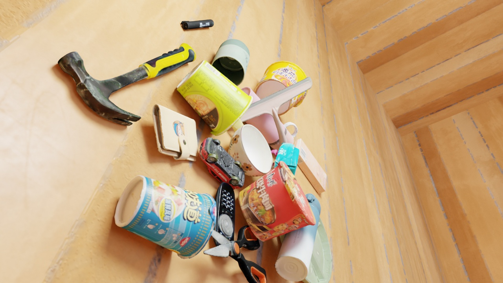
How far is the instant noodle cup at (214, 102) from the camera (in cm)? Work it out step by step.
Edges: (189, 72), (237, 120)
Real size parallel to the image plane ≈ 13.6 cm
Apparent size = √((237 - 189)² + (120 - 72)²) = 68 px
Focal length ≈ 360 px
Depth = focal length × real size / apparent size = 360 × 13.6 / 68 = 72.0 cm
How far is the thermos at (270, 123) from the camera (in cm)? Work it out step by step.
Edges: (241, 88), (296, 134)
Real size parallel to the image plane ≈ 17.8 cm
Apparent size = √((296 - 241)² + (134 - 88)²) = 72 px
Depth = focal length × real size / apparent size = 360 × 17.8 / 72 = 89.0 cm
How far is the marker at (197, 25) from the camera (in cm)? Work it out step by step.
Edges: (180, 25), (213, 23)
Real size parallel to the image plane ≈ 8.1 cm
Apparent size = √((213 - 180)² + (25 - 23)²) = 33 px
Depth = focal length × real size / apparent size = 360 × 8.1 / 33 = 88.4 cm
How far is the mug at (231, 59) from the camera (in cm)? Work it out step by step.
Edges: (219, 47), (246, 70)
Real size parallel to the image plane ≈ 8.7 cm
Apparent size = √((246 - 219)² + (70 - 47)²) = 35 px
Depth = focal length × real size / apparent size = 360 × 8.7 / 35 = 89.5 cm
